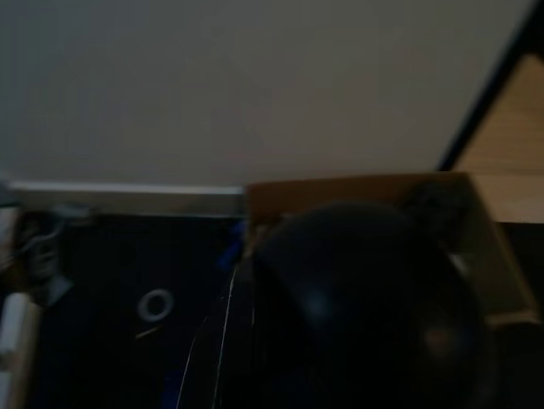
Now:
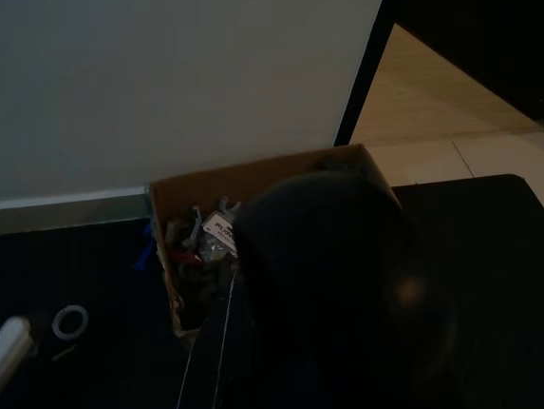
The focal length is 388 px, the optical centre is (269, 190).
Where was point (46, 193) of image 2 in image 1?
[151, 182]
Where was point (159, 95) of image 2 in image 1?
[272, 102]
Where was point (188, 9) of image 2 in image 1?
[317, 22]
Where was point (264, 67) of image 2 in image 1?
[381, 83]
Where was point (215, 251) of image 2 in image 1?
hidden
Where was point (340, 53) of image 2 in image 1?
[465, 76]
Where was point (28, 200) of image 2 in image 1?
[135, 186]
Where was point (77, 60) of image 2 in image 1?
[204, 62]
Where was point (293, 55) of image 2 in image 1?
[414, 74]
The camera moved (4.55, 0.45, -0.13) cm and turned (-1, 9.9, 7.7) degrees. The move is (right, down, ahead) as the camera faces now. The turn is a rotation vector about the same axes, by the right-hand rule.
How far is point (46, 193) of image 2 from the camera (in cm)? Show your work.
In image 1: (151, 182)
Lens distortion: small
Without the rotation = (151, 182) rotated by (1, -9.9, -7.7) degrees = (73, 196)
Shift in x = 73 − 46 = 27 px
Pixels from centre = 73 − 269 = -196 px
Depth = (focal length × move right − pixels from centre × move ahead) ÷ shift = (388 × 4.55 − (-196) × (-0.13)) ÷ 27 = (1765.4 − 25.48) ÷ 27 = 1739.92 ÷ 27 = 64.4 cm
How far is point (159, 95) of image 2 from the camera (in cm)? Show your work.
In image 1: (272, 102)
Lens distortion: small
Without the rotation = (272, 102) rotated by (1, -9.9, -7.7) degrees = (192, 98)
Shift in x = 192 − 159 = 33 px
Pixels from centre = 192 − 269 = -77 px
Depth = (focal length × move right − pixels from centre × move ahead) ÷ shift = (388 × 4.55 − (-77) × (-0.13)) ÷ 33 = (1765.4 − 10.01) ÷ 33 = 1755.39 ÷ 33 = 53.2 cm
